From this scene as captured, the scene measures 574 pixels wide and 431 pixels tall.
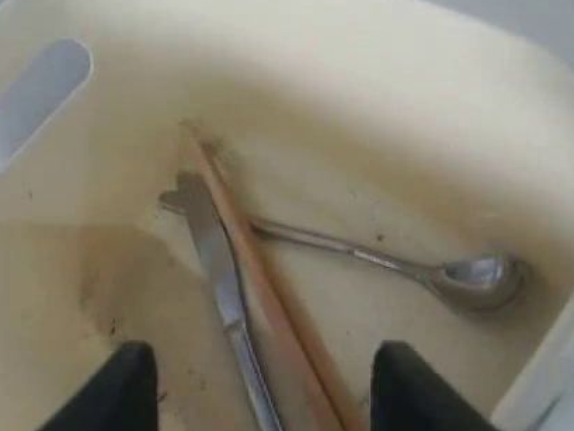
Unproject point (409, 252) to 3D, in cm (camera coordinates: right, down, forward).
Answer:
(5.8, 1.7, 33.0)

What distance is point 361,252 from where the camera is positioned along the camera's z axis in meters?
0.336

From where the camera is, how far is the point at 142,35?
31.3 cm

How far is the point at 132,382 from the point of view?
105mm

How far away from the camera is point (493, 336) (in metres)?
0.299

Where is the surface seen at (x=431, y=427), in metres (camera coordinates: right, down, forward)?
(0.020, 0.030, 0.098)

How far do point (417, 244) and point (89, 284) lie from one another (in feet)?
0.574

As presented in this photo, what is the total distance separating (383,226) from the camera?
1.112 ft

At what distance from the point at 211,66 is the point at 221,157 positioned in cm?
7.1

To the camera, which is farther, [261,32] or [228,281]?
[228,281]

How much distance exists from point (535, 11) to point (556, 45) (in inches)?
1.02

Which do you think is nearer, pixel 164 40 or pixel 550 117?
pixel 550 117

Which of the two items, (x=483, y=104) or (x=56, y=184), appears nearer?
(x=483, y=104)

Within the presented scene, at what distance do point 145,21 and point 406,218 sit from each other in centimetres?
15.2

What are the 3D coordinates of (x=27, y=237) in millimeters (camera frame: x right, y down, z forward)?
(-126, 11, 332)

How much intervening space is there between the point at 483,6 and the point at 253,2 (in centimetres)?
17.1

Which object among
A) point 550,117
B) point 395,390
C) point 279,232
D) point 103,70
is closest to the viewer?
point 395,390

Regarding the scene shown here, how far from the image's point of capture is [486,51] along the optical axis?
21.4 centimetres

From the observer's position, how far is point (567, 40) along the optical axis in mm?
364

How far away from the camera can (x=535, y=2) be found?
38.0cm

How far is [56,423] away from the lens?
88 mm

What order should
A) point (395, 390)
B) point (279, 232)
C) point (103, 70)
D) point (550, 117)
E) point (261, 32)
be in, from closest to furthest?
point (395, 390), point (550, 117), point (261, 32), point (103, 70), point (279, 232)

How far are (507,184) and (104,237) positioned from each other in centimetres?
21.3
